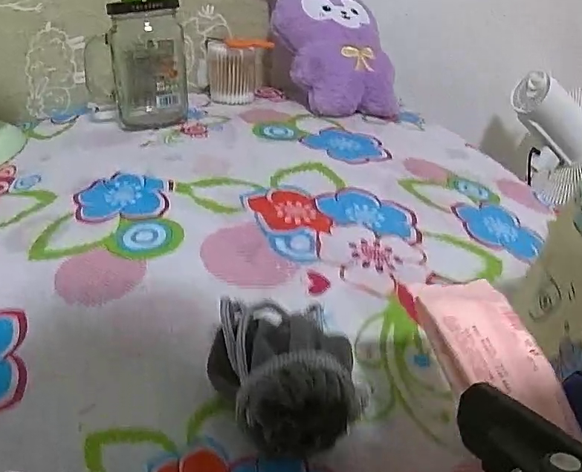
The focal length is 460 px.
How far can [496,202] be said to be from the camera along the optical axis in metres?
0.382

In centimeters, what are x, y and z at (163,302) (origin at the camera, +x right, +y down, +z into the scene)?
(-6.5, 3.3, 22.6)

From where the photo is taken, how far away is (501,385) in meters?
0.125

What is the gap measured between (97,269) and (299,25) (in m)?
0.409

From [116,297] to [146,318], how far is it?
2.5 centimetres

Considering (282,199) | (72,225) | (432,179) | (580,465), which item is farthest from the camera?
(432,179)

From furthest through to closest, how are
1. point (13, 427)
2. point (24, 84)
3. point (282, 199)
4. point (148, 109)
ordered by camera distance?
point (24, 84), point (148, 109), point (282, 199), point (13, 427)

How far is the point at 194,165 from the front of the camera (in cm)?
37.7

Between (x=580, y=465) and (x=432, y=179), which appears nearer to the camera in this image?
(x=580, y=465)

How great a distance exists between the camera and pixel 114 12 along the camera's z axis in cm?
39.4

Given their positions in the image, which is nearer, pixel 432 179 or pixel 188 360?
pixel 188 360

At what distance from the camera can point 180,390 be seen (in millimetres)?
179

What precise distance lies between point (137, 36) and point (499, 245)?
0.367 m

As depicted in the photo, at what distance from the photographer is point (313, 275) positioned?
25.6 cm

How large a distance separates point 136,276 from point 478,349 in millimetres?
182

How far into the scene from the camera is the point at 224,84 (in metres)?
0.540

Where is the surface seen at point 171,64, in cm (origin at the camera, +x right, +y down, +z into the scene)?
(-11.0, -17.9, 43.4)

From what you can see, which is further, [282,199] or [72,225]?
[282,199]

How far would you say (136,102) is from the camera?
1.428 ft

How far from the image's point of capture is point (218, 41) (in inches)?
20.78

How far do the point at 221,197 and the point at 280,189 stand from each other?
0.045 m

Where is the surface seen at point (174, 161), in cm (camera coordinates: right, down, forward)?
(-9.7, -6.7, 38.3)

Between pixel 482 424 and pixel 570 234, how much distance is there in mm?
107
